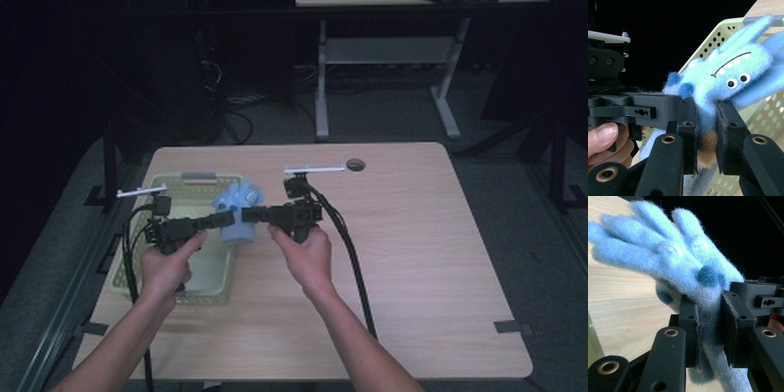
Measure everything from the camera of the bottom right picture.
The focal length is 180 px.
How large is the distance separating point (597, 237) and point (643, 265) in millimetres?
28

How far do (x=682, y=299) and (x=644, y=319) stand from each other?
22.0cm

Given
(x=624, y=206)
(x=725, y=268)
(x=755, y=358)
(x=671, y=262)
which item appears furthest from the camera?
(x=624, y=206)

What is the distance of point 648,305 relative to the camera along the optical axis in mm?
331

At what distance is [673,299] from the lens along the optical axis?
0.376ft

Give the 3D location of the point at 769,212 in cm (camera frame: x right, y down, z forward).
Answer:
(56.7, -55.6, 118.3)

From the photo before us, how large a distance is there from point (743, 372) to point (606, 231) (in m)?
0.101

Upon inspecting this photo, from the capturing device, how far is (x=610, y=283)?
290mm

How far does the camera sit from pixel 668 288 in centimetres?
10.7

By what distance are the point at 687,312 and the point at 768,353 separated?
4.0 centimetres

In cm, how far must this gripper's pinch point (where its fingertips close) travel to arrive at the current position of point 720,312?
1.7

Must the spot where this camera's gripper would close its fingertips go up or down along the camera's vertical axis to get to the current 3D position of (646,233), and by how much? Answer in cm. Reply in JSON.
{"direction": "up", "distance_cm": 3.9}

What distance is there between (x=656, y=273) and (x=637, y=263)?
1.1cm

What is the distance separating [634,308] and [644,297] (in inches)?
1.45

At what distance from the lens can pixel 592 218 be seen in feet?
1.113

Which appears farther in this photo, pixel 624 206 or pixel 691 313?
pixel 624 206

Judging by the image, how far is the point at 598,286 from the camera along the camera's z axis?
27.0 centimetres

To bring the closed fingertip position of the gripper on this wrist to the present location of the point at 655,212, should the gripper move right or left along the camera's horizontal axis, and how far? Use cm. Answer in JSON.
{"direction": "left", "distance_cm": 3.2}

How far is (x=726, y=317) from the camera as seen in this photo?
0.088 metres

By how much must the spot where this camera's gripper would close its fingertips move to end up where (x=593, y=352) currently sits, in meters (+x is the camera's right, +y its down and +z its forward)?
(-0.084, 0.037, 0.023)

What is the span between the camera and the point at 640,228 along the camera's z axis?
0.308 ft

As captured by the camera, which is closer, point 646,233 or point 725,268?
point 646,233

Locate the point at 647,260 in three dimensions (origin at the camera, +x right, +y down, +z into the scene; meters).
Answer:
(-0.019, -0.017, 0.088)

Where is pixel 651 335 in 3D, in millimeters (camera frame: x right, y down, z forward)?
(-57, 68, 297)

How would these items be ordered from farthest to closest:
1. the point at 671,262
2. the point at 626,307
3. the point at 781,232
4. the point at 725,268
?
the point at 781,232 > the point at 626,307 > the point at 725,268 > the point at 671,262

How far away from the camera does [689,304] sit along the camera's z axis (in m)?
0.093

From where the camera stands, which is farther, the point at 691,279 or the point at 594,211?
the point at 594,211
